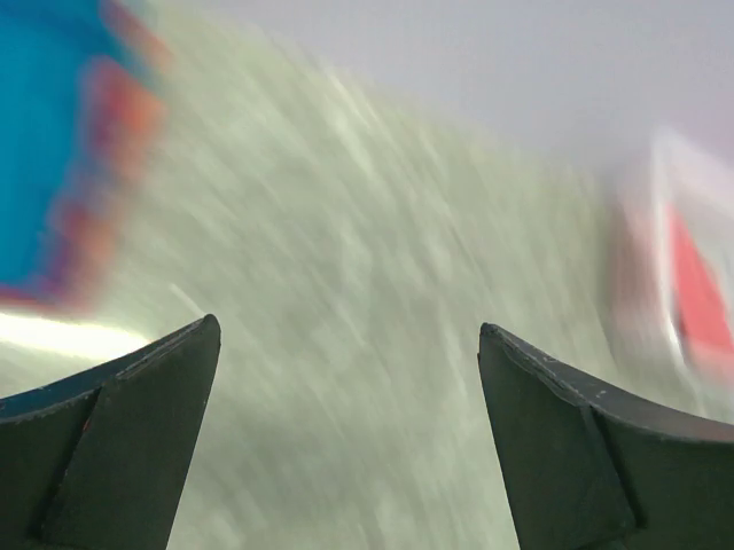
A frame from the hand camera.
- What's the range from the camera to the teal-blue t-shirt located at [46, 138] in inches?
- 13.3 inches.
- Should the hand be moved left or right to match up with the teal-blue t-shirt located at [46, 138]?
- Left.
